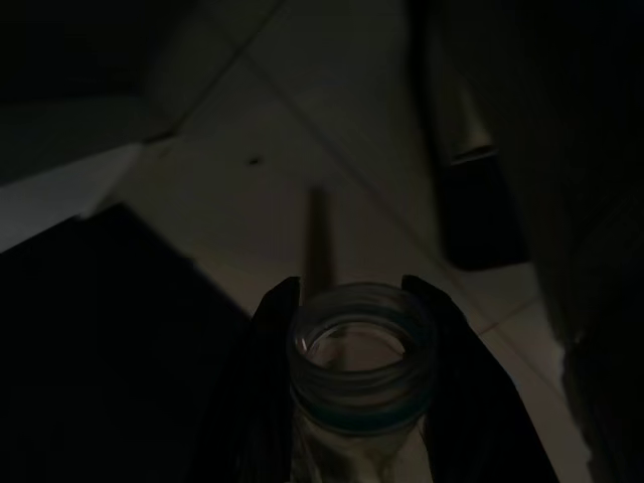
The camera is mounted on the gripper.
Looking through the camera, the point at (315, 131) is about 594 millimetres away.
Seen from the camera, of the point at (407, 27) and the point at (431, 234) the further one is the point at (431, 234).
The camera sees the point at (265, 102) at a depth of 587 millimetres.
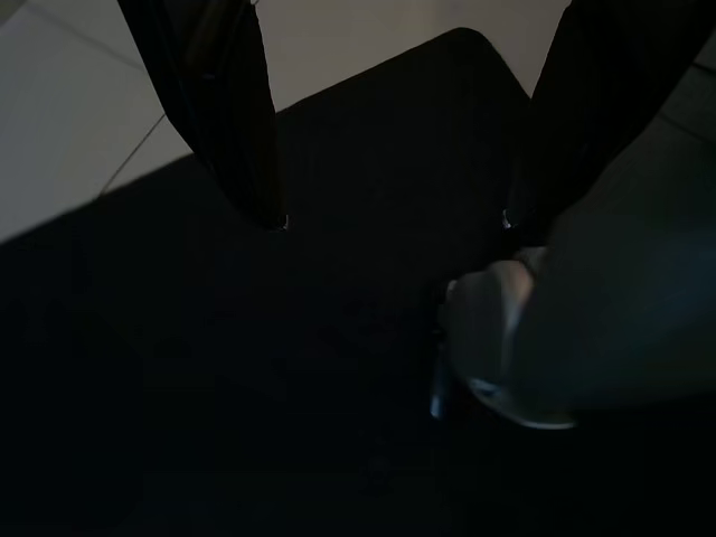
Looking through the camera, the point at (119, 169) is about 596 millimetres away.
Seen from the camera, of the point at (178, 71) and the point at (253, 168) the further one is the point at (253, 168).
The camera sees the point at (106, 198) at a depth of 579 millimetres.
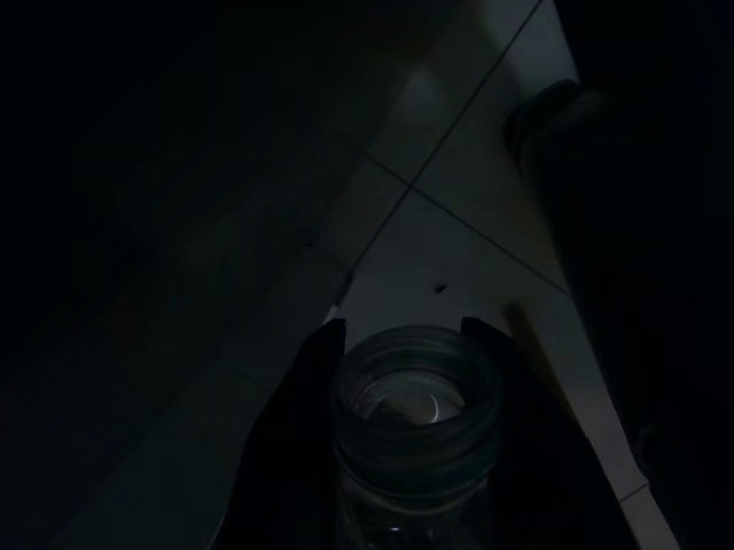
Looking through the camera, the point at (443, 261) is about 708 millimetres away.
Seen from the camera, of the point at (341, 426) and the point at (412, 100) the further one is the point at (412, 100).
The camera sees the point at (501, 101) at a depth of 596 millimetres.
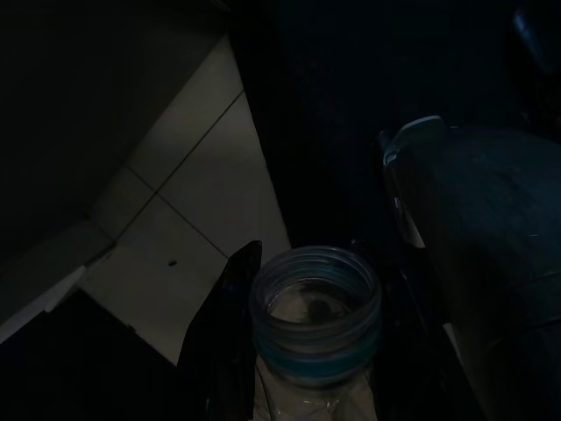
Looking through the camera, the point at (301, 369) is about 70 millimetres away.
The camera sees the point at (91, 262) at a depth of 657 millimetres.
